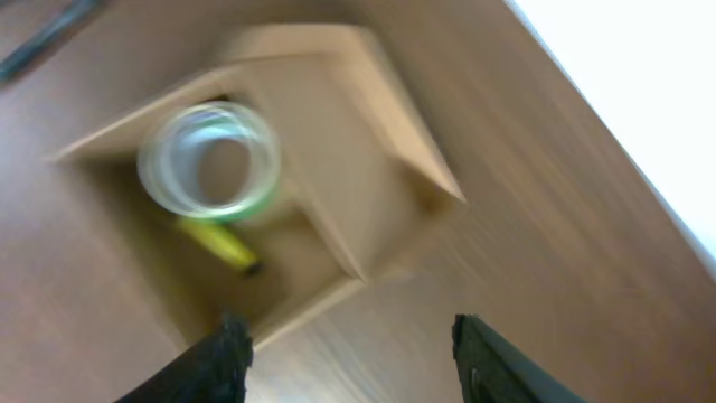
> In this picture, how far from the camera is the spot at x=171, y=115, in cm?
28.7 centimeters
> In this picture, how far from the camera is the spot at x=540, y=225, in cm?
41.6 centimeters
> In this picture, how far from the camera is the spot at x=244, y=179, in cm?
36.6 centimeters
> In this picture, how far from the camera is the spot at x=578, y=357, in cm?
41.6 centimeters
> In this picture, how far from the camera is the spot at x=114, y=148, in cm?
30.1 centimeters
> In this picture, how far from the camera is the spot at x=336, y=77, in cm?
37.5 centimeters
